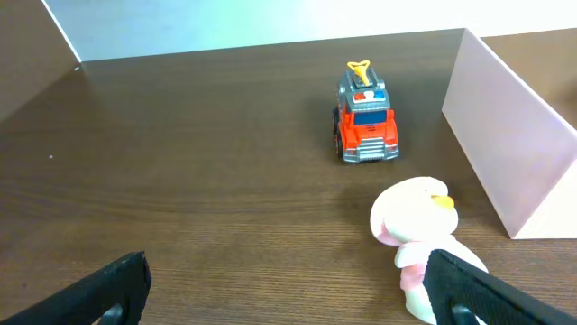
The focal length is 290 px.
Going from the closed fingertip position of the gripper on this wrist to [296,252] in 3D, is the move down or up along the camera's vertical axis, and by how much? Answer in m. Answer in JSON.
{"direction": "down", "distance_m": 0.043}

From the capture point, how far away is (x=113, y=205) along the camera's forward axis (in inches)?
12.58

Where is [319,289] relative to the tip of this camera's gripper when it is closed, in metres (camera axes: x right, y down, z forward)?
(0.024, 0.064, 0.131)

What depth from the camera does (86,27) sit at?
0.615 m

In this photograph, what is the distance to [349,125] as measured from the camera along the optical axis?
0.970ft

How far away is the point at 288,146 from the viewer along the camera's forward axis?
1.162 ft

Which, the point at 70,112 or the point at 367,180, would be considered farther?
the point at 70,112

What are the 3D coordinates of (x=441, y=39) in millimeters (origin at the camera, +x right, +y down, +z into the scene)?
(269, -220, 515)

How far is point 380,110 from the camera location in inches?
11.05

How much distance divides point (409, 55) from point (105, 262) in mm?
507

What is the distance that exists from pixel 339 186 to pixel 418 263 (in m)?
0.115

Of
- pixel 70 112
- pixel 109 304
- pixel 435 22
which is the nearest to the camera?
pixel 109 304

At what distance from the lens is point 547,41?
0.465 meters

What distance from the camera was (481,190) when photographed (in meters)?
0.274

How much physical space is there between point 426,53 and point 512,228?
34.5 centimetres

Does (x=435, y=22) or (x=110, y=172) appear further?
(x=435, y=22)

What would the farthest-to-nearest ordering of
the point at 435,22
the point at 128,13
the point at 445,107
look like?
the point at 128,13 > the point at 435,22 > the point at 445,107

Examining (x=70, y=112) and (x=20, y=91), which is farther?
(x=20, y=91)

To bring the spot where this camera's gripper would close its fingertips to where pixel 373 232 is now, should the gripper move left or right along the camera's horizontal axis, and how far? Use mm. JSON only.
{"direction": "right", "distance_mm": 69}

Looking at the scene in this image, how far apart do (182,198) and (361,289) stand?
0.202 meters

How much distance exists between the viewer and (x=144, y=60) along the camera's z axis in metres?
0.620

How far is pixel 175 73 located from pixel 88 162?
24.2cm

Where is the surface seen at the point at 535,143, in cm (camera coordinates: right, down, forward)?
(17.4, -1.4, 20.6)

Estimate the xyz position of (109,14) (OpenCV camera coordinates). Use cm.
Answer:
(-36.9, -30.3, 59.2)

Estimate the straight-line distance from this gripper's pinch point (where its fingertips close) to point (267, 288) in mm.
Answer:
153

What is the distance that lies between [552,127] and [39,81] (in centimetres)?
78.3

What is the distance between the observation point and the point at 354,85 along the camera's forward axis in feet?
0.984
